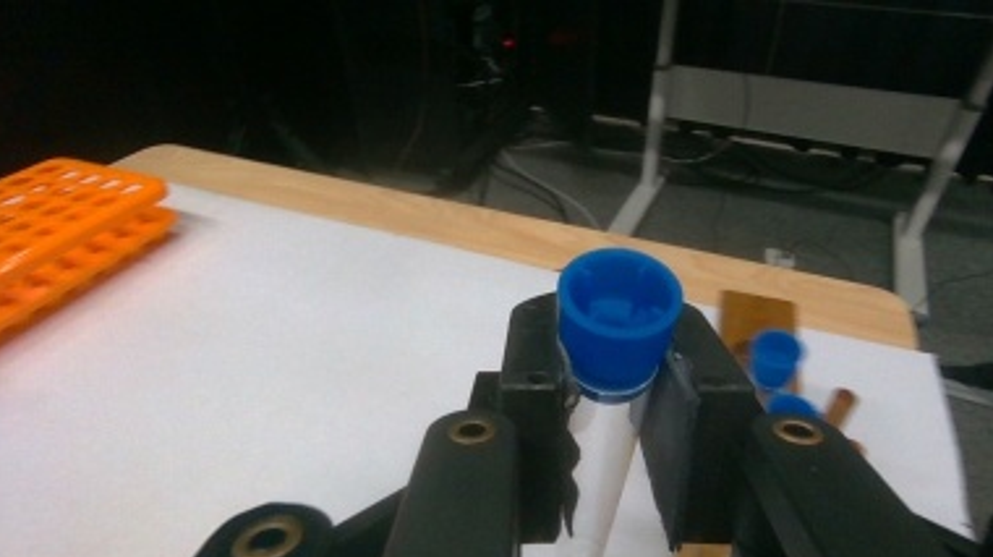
- Which direction, right or left, gets the orange rack located at <79, 215> over to the blue cap located at <620, 299>?
- right
- Which is true of the orange rack located at <79, 215> compared with the blue cap located at <620, 299>: it is farther from the camera, or it is closer to the camera?
- farther
- With the blue cap located at <620, 299> as the fixed target, is the orange rack located at <79, 215> moved down or up in the image?
- down
- I'm curious, is the blue cap located at <620, 299> wider than 4 centimetres? (yes/no)
- no
